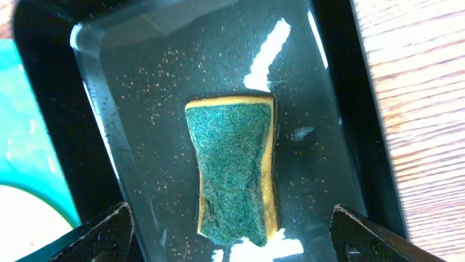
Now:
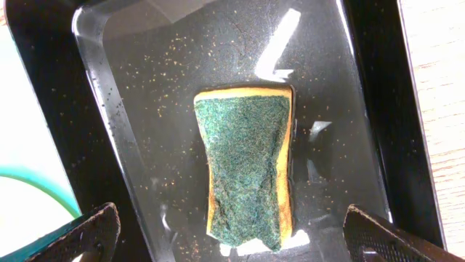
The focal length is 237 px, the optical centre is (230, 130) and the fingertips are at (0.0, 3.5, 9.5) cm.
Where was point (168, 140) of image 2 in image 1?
[160, 145]
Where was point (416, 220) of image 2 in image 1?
[386, 215]
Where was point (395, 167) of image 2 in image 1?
[367, 167]
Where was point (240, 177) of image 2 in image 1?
[227, 178]
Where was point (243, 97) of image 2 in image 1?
[229, 105]
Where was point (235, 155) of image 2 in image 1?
[222, 158]
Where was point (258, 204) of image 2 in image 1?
[244, 203]
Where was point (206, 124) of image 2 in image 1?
[196, 129]
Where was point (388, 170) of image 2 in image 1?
[362, 170]
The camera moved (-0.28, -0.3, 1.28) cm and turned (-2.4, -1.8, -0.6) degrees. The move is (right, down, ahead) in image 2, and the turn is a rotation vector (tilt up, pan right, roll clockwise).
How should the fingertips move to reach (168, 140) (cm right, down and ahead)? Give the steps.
Match in image 1: (160, 145)
Lens distortion: small
Corrected for the turn = (160, 145) rotated by (2.4, 1.8, 0.6) degrees = (168, 134)
Parallax in y = 134 - 140 = -6 px, too small to triangulate
Estimated depth ~ 16.5 cm
Right of the camera = (x - centre x) * depth / focal length = (168 - 230) * 16.5 / 237 = -4.3 cm
Down from the camera = (y - centre y) * depth / focal length = (140 - 130) * 16.5 / 237 = 0.7 cm
From the fingertips = (right, down, depth) - fingertips = (-4.3, 0.7, 16.5) - (0.0, 3.5, 9.5) = (-4.3, -2.8, 7.0) cm
Between the fingers? no
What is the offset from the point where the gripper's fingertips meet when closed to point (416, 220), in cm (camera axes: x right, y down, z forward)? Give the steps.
Match in image 1: (386, 215)
Lens distortion: small
Corrected for the turn = (386, 215) rotated by (2.4, 1.8, 0.6) degrees = (394, 207)
Parallax in x = 394 - 416 = -22 px
Pixels from centre = 394 - 230 = 164 px
Depth = (focal length * move right - pixels from centre * move ahead) / parallax = (237 * (-0.28) - 164 * 1.28) / (-22) = (-66.36 - 209.92) / (-22) = -276.28 / (-22) = 12.6 cm
Right of the camera ~ 10.1 cm
Down from the camera ~ 4.8 cm
From the fingertips = (right, down, depth) - fingertips = (10.1, 4.8, 12.6) - (0.0, 3.5, 9.5) = (10.1, 1.3, 3.1) cm
Between the fingers? no
